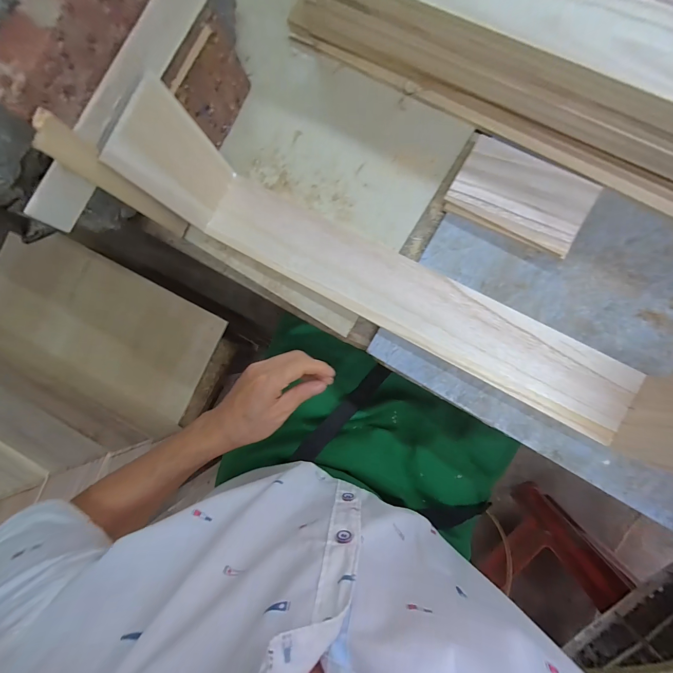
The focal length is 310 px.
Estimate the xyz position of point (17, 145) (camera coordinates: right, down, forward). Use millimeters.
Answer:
(-274, -164, 271)

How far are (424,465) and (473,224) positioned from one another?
326 mm

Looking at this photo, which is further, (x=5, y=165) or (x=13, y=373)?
(x=13, y=373)

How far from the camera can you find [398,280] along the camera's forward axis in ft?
1.259

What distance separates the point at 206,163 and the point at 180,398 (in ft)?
1.606

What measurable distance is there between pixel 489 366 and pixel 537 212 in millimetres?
186

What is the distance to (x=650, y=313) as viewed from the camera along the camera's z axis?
354 millimetres

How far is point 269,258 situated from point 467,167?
0.868 feet

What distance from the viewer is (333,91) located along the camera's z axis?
416mm

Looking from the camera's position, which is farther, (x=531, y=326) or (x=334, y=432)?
(x=334, y=432)

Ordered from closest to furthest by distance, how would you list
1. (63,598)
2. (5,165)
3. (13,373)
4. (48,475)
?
1. (63,598)
2. (5,165)
3. (48,475)
4. (13,373)

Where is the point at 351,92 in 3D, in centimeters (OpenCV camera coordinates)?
(1.9, -32.1, 41.4)

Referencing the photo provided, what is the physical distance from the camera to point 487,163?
37.3 cm

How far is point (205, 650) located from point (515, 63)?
52.1cm

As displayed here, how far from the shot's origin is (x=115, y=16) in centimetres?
25.3

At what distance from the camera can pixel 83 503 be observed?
0.967 ft

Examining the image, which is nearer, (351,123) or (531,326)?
(531,326)

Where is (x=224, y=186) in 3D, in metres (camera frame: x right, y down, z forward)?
(-0.147, -0.197, 0.413)

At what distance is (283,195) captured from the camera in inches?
16.42

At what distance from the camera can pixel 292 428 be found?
447 mm

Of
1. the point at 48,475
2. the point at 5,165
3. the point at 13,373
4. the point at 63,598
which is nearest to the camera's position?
the point at 63,598

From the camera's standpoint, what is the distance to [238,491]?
29.7 centimetres

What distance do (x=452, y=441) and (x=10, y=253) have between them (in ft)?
3.522
